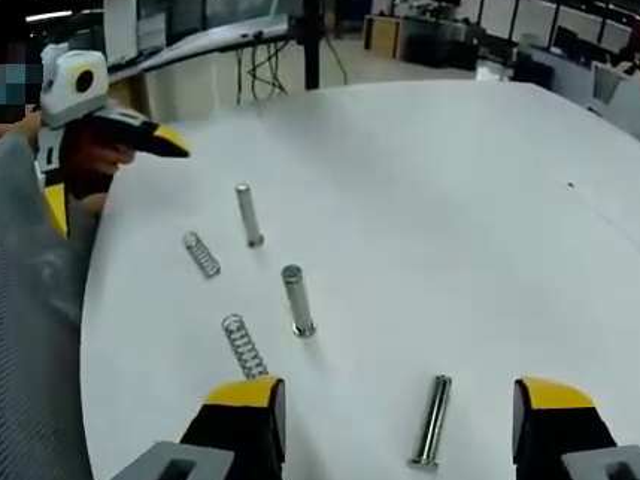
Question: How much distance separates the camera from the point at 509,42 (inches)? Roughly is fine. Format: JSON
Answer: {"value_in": 133}

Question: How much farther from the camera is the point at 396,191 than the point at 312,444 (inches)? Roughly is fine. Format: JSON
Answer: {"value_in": 7}

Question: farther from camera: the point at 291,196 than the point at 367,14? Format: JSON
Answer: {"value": false}

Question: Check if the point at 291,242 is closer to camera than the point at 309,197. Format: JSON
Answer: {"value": true}

